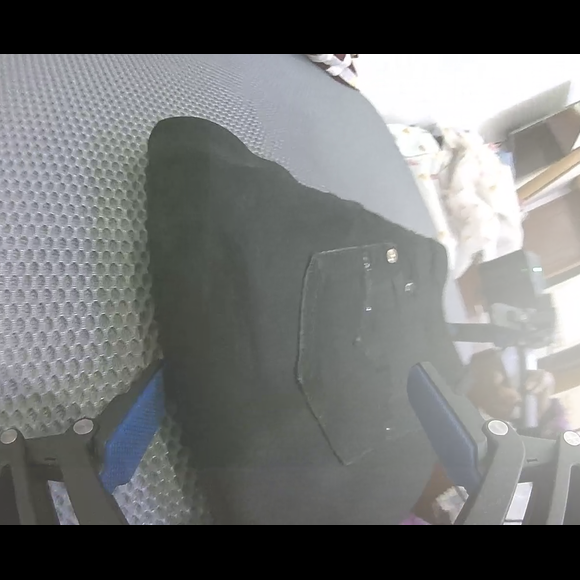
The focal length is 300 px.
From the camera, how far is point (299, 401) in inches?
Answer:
4.3 inches
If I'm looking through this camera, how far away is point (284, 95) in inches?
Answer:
10.6 inches
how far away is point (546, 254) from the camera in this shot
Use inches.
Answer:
107.2 inches
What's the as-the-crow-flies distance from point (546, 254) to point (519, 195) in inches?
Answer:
67.0 inches
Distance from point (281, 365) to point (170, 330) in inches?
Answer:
1.6 inches
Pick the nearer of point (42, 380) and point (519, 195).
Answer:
point (42, 380)
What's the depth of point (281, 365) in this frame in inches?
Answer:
4.1 inches
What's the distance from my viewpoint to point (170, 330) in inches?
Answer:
3.8 inches
